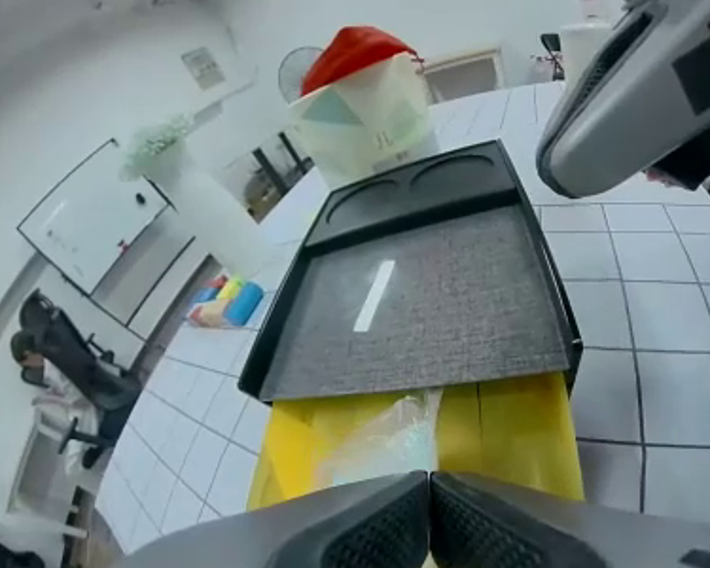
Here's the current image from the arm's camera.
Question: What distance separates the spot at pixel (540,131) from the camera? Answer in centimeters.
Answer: 41.8 cm

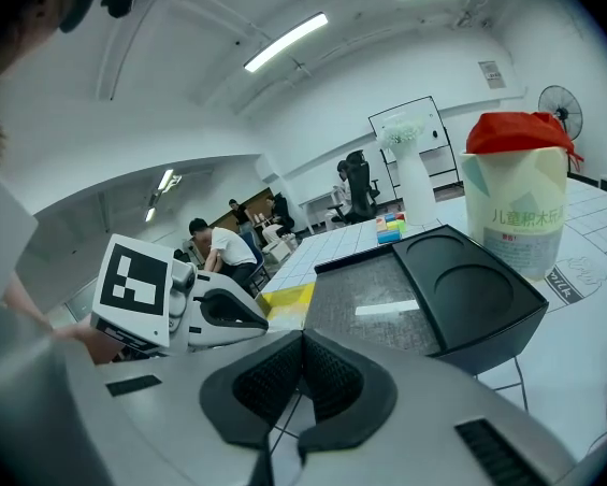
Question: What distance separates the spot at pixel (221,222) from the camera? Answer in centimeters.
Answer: 422.3 cm

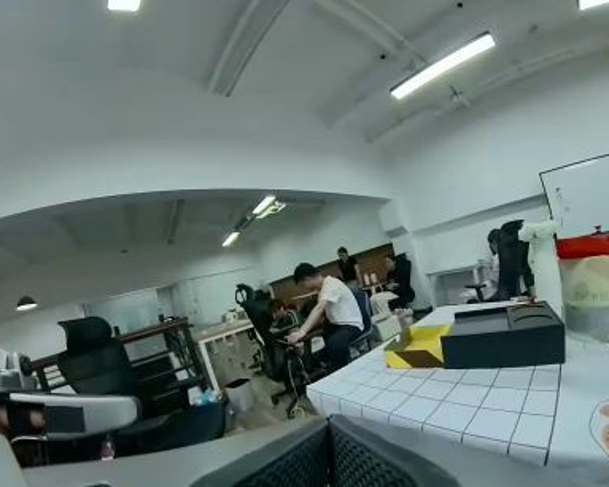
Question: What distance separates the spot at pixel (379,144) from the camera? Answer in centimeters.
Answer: 425.2 cm

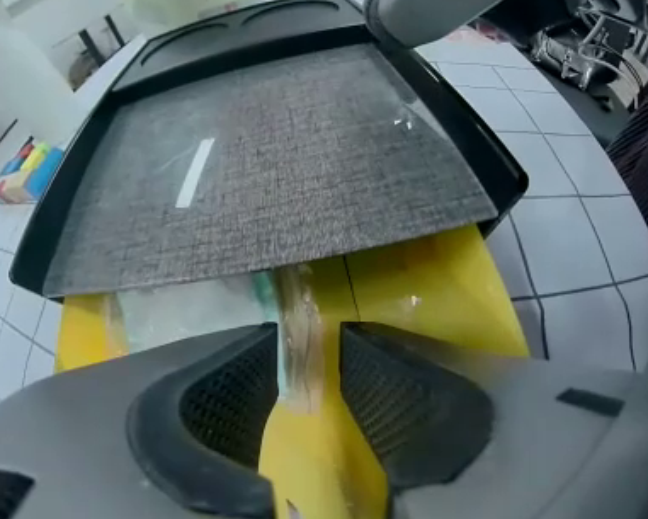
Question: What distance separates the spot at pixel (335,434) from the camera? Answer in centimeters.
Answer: 11.2 cm

